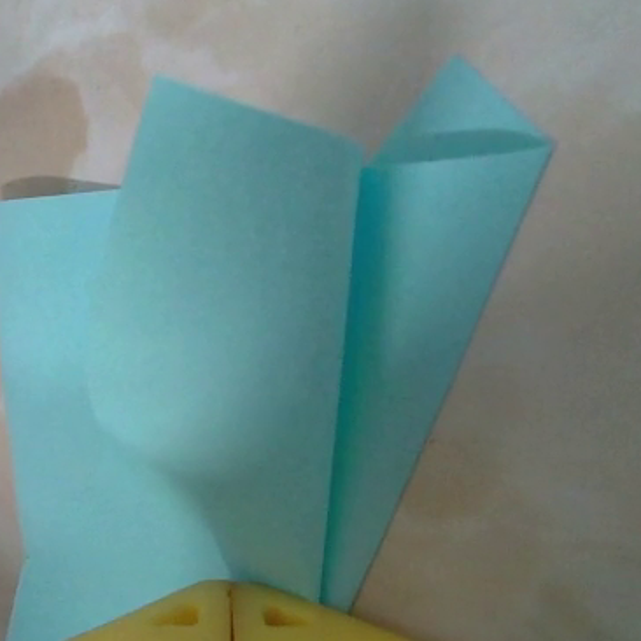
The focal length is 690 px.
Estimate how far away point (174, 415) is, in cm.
9.1
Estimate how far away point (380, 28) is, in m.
0.07
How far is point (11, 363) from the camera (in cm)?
11.7
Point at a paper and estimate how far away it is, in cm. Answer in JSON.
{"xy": [223, 394], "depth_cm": 8.5}
